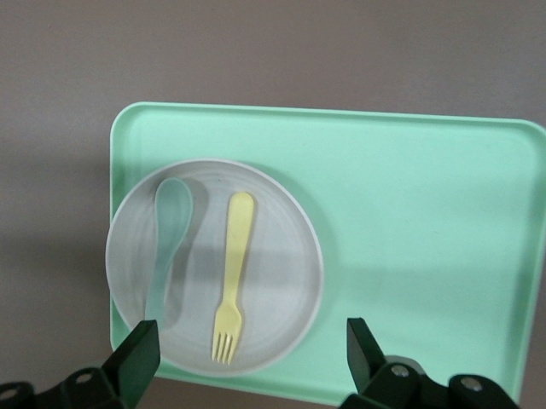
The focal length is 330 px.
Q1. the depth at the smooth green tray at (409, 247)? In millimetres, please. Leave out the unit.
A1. 287

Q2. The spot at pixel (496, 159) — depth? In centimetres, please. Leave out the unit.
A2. 26.8

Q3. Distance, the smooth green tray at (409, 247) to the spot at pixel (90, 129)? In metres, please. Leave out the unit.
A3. 0.319

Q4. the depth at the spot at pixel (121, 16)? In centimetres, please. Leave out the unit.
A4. 30.3

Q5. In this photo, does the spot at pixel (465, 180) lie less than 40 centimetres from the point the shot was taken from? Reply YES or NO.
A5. YES

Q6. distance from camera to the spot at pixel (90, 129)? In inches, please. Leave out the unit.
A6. 12.6

